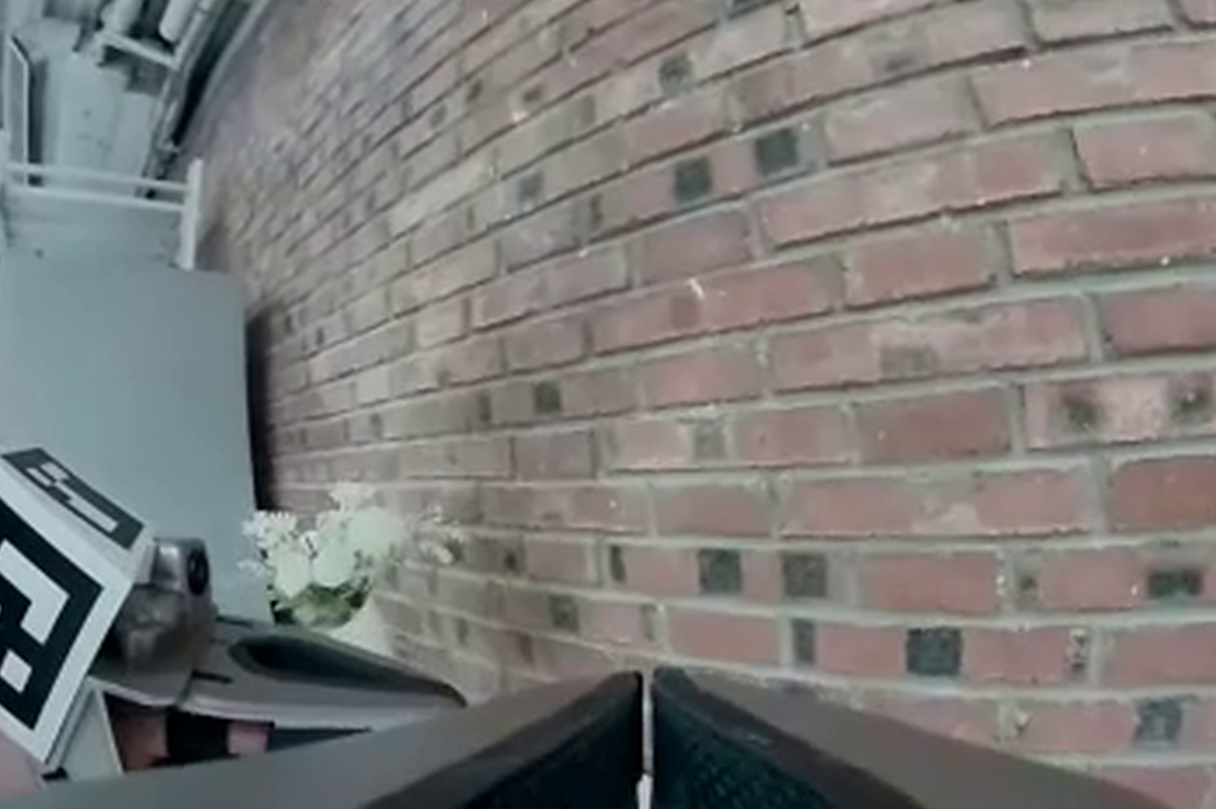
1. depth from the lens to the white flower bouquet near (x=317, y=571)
Roughly 42.4 centimeters.
